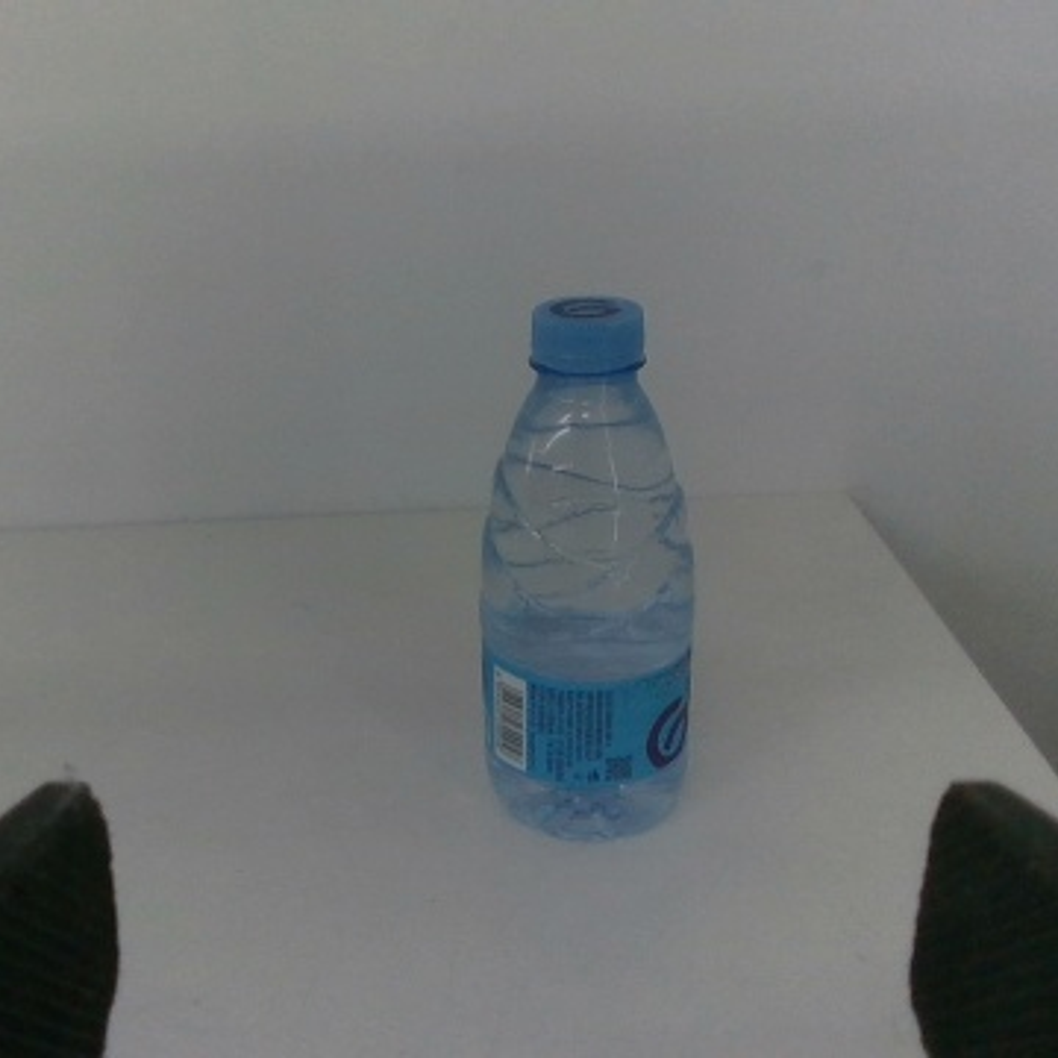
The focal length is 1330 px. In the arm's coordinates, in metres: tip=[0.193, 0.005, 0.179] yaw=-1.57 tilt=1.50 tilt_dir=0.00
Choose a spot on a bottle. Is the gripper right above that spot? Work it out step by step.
Bottle: pixel (586, 586)
Going straight down, the gripper lands: below the picture
Error right in the picture ≈ 0.033 m
Error up in the picture ≈ 0.253 m
Picture right, in the arm's axes = (cos(yaw), sin(yaw)) = (cos(-1.57), sin(-1.57)) = (0.001, -1.000)
Picture up, in the arm's axes = (-sin(yaw), cos(yaw)) = (1.000, 0.001)
Move = error right × picture right + error up × picture up = 0.033 × (0.001, -1.000) + 0.253 × (1.000, 0.001) = (0.253, -0.033) m
Target = tip + move = (0.193, 0.005) + (0.253, -0.033) = (0.446, -0.028) m
Length of the move = √(0.253² + (-0.033)²) = 0.255 m
Lined up (within 0.02 m)? 0.255 ≥ 0.02, so no
